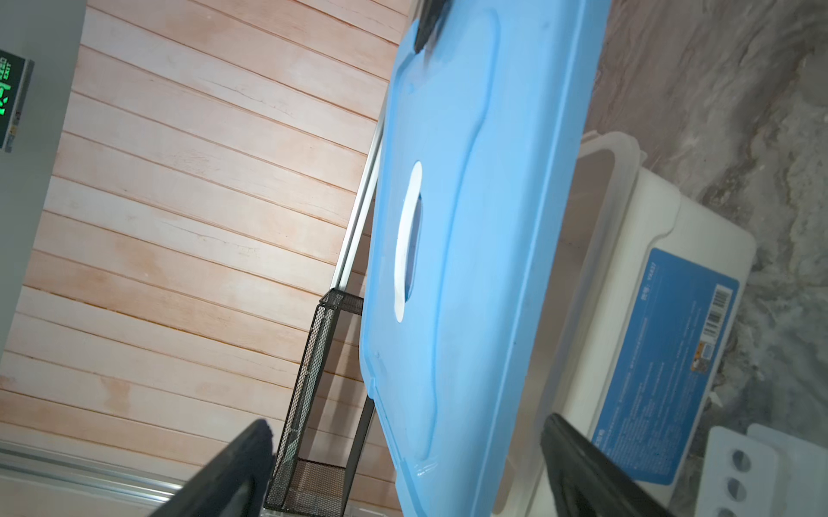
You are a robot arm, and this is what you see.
If the camera faces along -z, as in OpenGL, which would have the larger z coordinate, the lid or the white handle?
A: the white handle
B: the lid
Answer:
B
If a second camera were placed far out along the first camera's view direction, facing back at it, which object would it see as more distant, the white handle or the lid?
A: the white handle
B: the lid
Answer:
B
